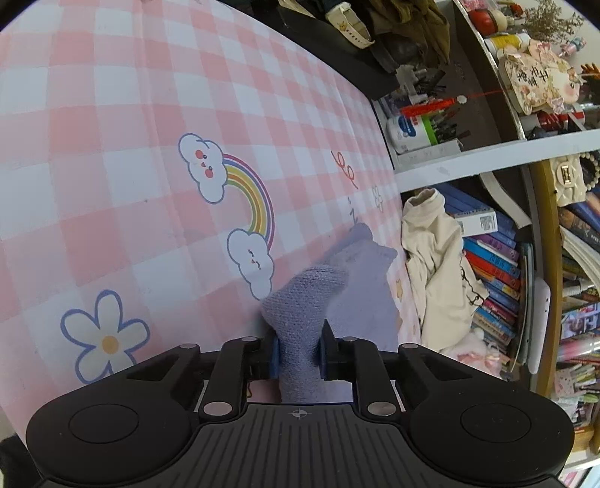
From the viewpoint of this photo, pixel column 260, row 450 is 2 inches away.
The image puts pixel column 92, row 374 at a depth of 3 inches.
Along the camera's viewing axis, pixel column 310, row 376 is 5 inches out.
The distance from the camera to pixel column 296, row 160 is 9 inches.
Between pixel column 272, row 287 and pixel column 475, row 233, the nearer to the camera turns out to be pixel column 272, row 287.
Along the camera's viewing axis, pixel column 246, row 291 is 6 inches out.
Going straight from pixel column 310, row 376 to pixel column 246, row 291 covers 2 inches.
